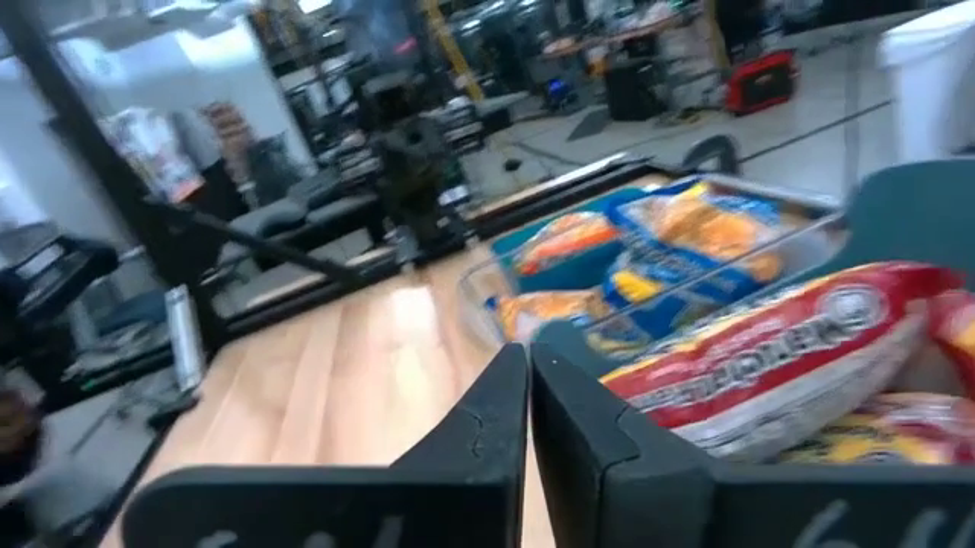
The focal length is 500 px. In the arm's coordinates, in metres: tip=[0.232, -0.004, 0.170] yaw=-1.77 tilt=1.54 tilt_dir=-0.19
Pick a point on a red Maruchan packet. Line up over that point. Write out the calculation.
Red Maruchan packet: at (742, 382)
Spot straight below the gripper: below the image
Gap right in the image ≈ 0.066 m
Gap up in the image ≈ 0.059 m
Image right, in the arm's axes = (cos(yaw), sin(yaw)) = (cos(-1.77), sin(-1.77)) = (-0.198, -0.980)
Image up, in the arm's axes = (-sin(yaw), cos(yaw)) = (0.980, -0.198)
Move = gap right · image right + gap up · image up = 0.066 · (-0.198, -0.980) + 0.059 · (0.980, -0.198) = (0.045, -0.076) m
Target = tip + move = (0.232, -0.004) + (0.045, -0.076) = (0.277, -0.080) m
Distance to move = √(0.045² + (-0.076)²) = 0.088 m
Lined up already (within 0.02 m)? 0.088 ≥ 0.02, so no
